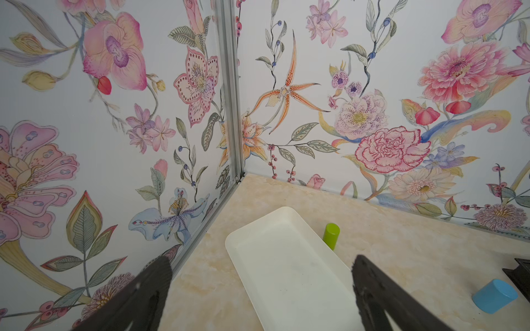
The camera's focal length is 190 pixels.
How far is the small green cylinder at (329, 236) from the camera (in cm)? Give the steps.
Actual size ≈ 4.7 cm
Opposite edges: (327, 245), (334, 224)
Size in the image = √((334 - 327)² + (245 - 224)²) = 22 px
Depth = focal length · actual size / size in the image = 190 · 4.7 / 22 = 40.6 cm
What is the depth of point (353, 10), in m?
0.38
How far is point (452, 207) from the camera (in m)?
0.50
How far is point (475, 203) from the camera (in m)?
0.48
